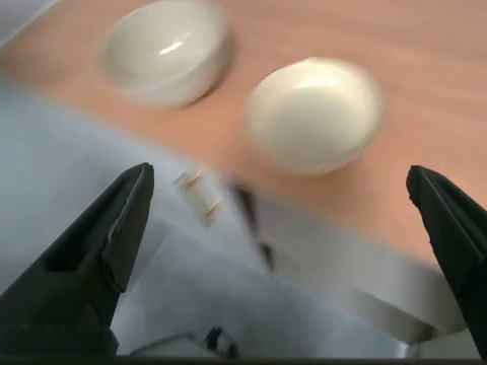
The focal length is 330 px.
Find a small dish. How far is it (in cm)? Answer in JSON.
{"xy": [315, 106], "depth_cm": 34.6}
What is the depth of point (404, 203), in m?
0.275
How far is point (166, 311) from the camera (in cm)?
104.7
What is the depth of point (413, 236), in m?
0.259
